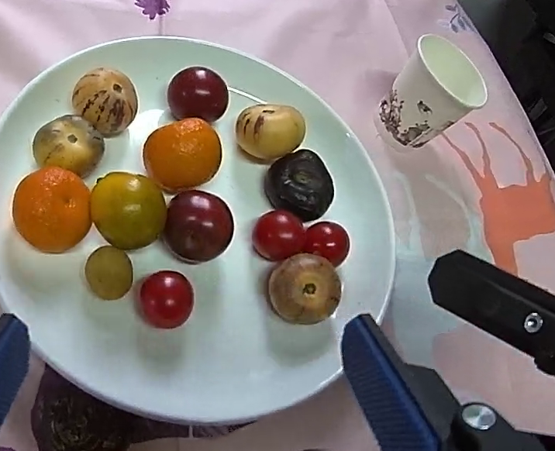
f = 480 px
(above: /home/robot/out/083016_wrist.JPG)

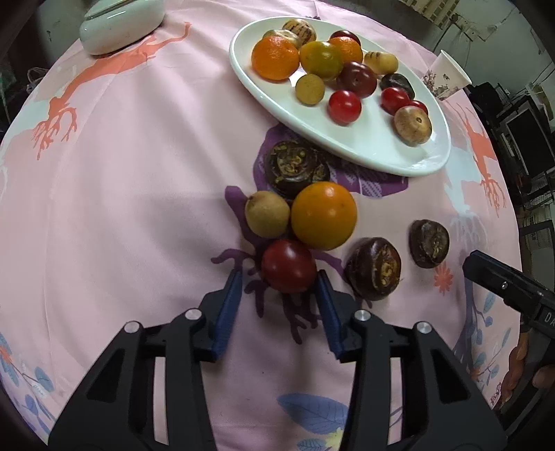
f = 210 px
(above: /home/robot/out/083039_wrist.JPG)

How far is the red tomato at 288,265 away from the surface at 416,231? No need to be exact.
12 cm

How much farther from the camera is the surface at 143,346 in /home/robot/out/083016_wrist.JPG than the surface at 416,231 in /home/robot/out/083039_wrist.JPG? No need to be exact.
9 cm

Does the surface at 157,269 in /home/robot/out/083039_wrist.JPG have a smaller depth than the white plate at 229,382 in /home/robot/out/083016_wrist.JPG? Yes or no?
yes

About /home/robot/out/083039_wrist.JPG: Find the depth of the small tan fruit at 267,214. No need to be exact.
12 cm

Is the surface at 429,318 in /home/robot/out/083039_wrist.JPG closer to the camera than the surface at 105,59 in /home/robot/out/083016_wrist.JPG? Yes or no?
yes

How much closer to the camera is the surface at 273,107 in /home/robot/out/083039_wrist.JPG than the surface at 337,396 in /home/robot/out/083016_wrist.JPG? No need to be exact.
16 cm

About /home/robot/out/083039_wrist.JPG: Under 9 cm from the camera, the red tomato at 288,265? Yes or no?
no

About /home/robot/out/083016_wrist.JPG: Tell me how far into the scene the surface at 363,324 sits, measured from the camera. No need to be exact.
12 cm

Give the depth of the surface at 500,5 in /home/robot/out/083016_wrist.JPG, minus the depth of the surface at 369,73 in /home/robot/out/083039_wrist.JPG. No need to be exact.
107 cm

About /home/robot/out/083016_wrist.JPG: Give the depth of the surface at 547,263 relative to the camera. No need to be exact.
40 cm

